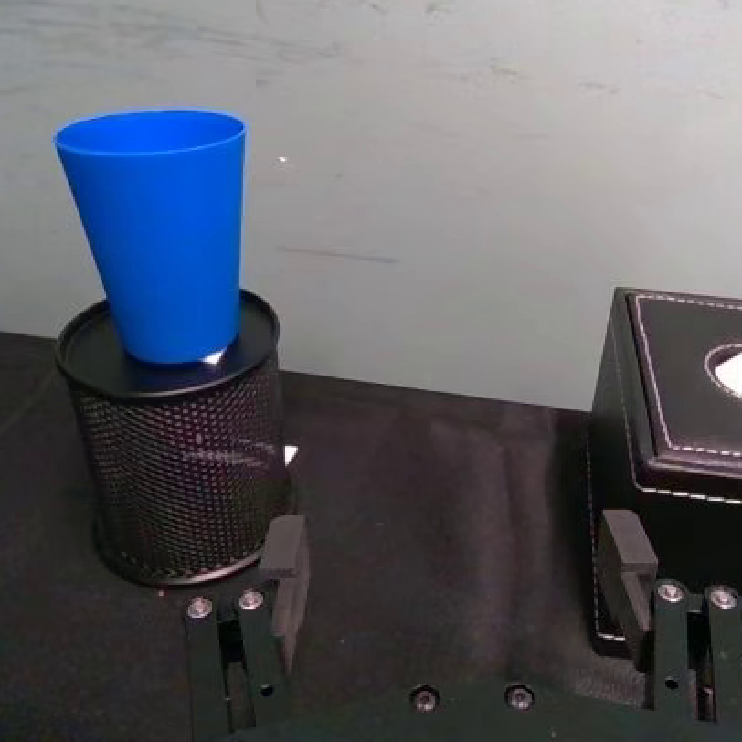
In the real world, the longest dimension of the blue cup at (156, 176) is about nine centimetres.
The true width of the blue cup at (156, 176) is five centimetres.
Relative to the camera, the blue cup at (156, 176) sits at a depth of twenty-two centimetres.
